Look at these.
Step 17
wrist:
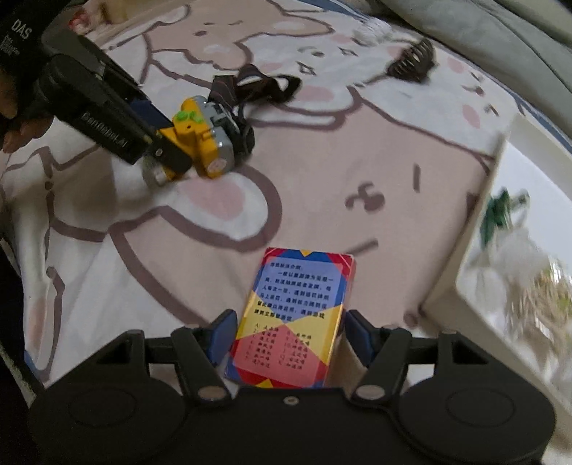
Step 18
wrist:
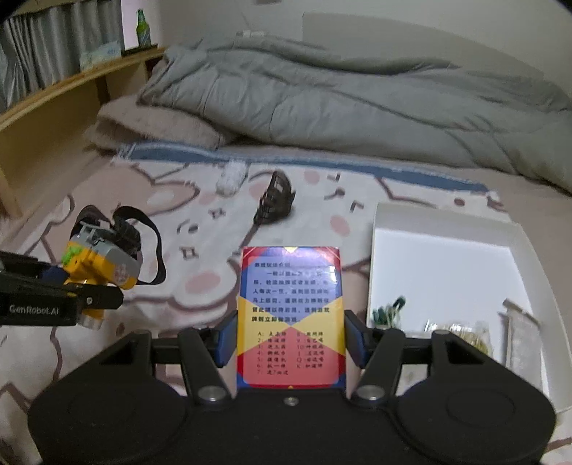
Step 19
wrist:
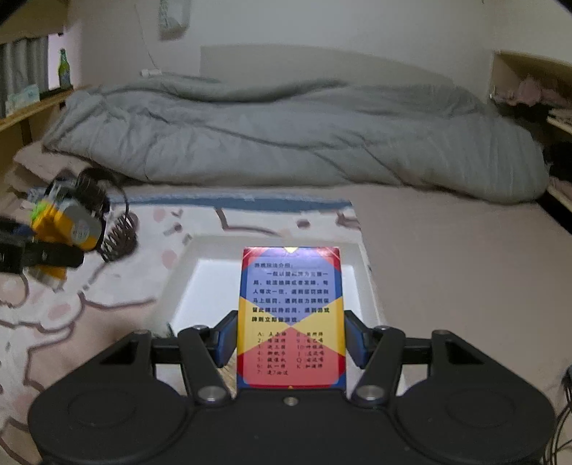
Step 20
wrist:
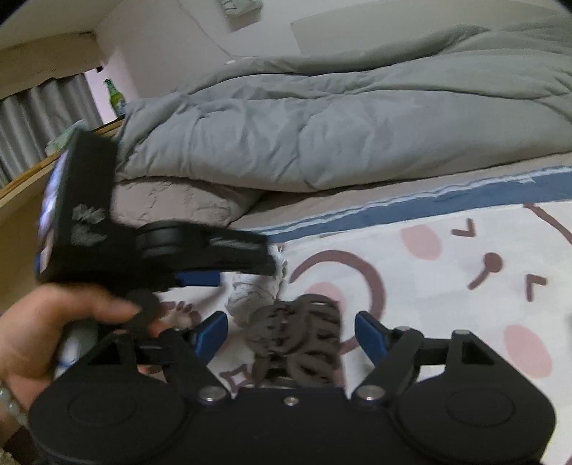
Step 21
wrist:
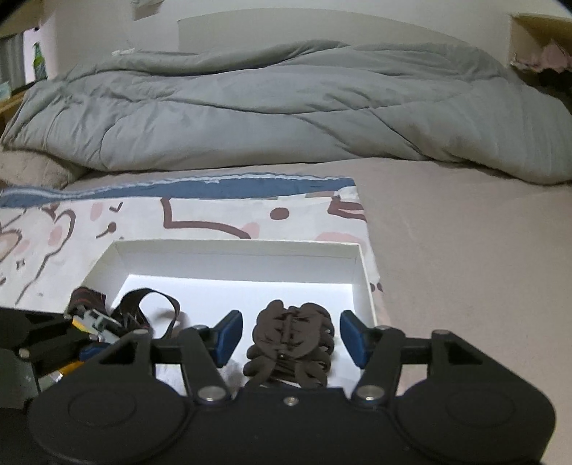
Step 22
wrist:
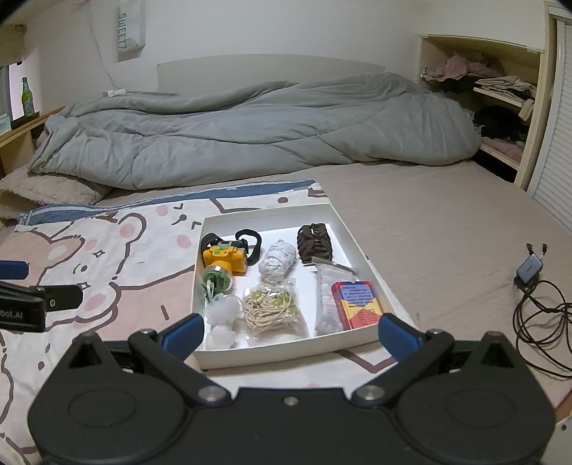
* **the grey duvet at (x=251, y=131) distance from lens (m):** 0.832
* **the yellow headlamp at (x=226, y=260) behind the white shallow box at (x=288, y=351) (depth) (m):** 0.127
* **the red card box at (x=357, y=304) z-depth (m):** 0.365
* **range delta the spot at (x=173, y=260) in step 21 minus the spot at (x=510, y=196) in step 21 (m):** -0.162
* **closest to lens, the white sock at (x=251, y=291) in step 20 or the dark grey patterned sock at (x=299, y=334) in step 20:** dark grey patterned sock
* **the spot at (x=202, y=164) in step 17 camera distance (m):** 0.217
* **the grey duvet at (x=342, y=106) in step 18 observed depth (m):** 0.652
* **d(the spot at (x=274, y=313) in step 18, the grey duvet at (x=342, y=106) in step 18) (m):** 0.664
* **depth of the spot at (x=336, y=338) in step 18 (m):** 0.120
